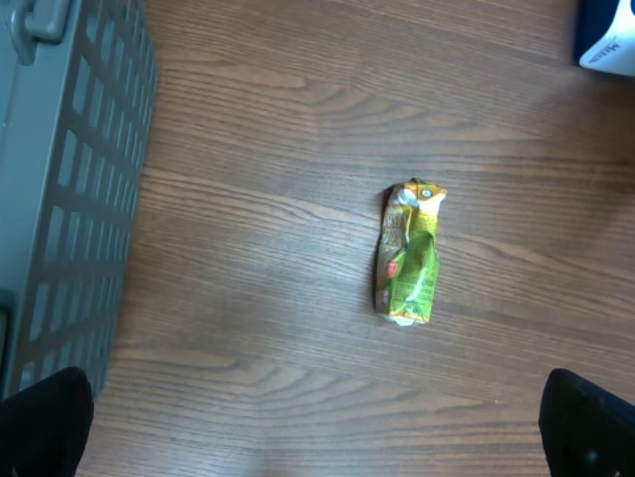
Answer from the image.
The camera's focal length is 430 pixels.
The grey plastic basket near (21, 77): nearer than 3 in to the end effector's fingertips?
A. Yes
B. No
B.
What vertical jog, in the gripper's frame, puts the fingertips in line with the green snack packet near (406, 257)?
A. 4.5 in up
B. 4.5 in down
B.
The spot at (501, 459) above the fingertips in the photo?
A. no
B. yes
A.
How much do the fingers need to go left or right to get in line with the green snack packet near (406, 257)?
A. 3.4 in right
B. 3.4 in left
A.
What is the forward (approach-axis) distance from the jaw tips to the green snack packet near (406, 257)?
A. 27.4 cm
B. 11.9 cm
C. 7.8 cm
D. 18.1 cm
A.
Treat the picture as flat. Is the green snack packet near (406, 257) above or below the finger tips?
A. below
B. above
B.
